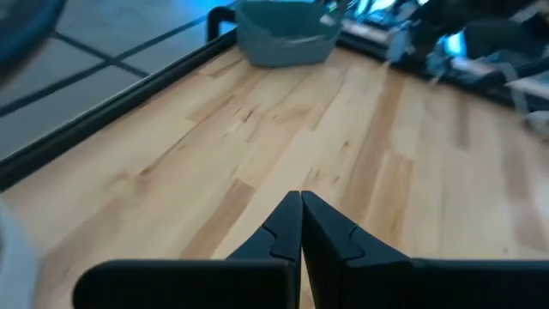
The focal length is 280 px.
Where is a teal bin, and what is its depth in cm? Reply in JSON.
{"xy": [268, 34], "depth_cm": 48.7}
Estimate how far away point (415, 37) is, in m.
0.60
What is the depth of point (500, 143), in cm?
49.3
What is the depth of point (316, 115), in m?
0.47
